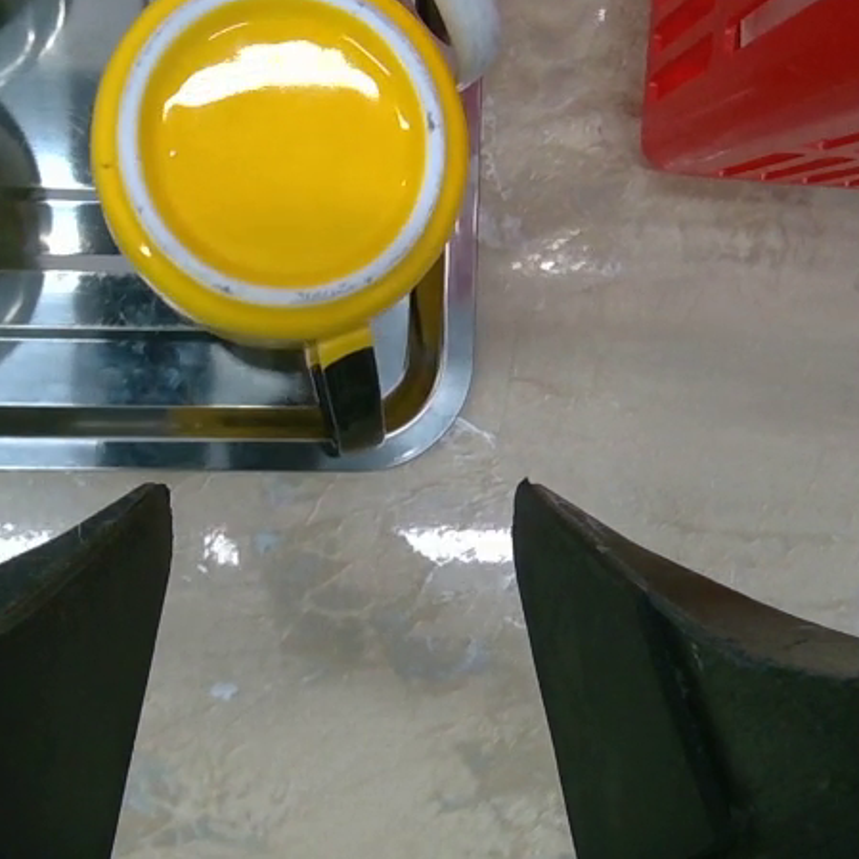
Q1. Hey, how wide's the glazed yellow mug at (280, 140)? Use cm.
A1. 7.9 cm.

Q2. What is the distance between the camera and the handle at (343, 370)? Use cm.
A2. 17.8 cm.

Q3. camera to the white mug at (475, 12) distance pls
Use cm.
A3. 18.3 cm.

